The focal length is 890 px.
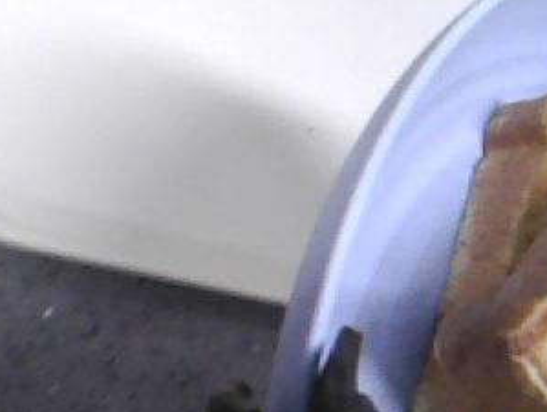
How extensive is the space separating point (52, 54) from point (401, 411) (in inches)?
7.67

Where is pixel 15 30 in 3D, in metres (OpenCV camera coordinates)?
(-0.085, -0.058, 0.303)

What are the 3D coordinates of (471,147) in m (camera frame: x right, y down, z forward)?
(0.042, -0.012, 0.190)

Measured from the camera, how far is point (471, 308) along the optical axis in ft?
0.55

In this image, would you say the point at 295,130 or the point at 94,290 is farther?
the point at 295,130

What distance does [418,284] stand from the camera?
0.579 ft

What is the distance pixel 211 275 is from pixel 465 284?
0.528ft

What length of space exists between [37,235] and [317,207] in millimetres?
135

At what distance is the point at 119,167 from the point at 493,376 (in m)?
0.20

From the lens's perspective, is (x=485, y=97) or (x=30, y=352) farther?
(x=30, y=352)

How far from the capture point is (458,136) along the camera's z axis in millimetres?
186

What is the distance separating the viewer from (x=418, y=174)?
17.7cm

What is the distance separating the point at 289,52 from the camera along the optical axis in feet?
1.31

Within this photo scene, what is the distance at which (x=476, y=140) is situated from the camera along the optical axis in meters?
0.19

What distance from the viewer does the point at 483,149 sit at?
193 mm

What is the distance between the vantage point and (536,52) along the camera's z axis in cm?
19.0

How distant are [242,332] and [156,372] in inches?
1.63

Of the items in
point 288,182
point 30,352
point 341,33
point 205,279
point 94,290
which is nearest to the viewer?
point 30,352

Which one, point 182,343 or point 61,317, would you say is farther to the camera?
point 182,343

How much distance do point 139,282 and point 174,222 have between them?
0.03 meters

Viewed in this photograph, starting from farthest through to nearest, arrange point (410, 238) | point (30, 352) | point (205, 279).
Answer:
point (205, 279)
point (30, 352)
point (410, 238)

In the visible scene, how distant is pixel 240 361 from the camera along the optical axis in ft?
1.06

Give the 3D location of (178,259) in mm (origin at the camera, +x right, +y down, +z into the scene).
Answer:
(-33, 19, 315)
